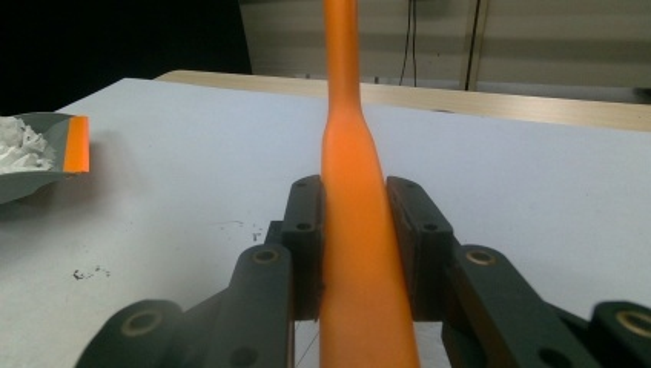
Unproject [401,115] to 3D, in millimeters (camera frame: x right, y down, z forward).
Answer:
(83, -73, 363)

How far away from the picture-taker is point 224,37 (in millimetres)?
1232

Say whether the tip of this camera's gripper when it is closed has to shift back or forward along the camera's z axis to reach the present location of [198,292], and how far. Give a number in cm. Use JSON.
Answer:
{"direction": "forward", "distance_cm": 10.2}

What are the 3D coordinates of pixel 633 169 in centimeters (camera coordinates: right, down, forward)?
(23.5, -1.1, 25.3)

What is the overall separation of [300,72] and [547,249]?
5.207 feet

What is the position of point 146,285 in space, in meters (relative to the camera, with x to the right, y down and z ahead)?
(-0.120, 0.069, 0.223)

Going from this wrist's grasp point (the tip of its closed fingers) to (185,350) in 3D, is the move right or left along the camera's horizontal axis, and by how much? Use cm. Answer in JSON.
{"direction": "left", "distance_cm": 3.3}

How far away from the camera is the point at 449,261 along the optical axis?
7.5cm

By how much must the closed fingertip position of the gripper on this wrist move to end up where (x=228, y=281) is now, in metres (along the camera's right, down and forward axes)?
(-0.072, 0.058, 0.106)

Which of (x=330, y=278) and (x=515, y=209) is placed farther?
(x=515, y=209)

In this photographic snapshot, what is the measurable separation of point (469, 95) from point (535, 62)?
106.2cm

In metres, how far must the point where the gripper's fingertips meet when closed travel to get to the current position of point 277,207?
0.163

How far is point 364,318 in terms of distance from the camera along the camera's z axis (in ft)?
0.244

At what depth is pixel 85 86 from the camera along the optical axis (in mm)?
872

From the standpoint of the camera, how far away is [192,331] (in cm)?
6.1

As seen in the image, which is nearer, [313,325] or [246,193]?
[313,325]

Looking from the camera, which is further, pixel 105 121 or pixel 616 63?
pixel 616 63

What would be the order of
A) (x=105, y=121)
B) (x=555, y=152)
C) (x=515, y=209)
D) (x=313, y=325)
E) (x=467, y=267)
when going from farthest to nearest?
(x=105, y=121), (x=555, y=152), (x=515, y=209), (x=313, y=325), (x=467, y=267)

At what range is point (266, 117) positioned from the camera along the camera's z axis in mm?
401

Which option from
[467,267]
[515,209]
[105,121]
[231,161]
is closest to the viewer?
[467,267]

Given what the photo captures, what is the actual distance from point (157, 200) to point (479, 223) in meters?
0.266

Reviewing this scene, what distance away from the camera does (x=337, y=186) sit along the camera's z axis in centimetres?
10.9

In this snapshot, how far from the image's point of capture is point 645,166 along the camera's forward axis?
25.4 centimetres

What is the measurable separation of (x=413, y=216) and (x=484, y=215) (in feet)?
0.586

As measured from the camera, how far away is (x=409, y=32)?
1.325m

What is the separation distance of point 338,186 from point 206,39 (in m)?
1.245

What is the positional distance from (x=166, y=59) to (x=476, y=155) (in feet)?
3.478
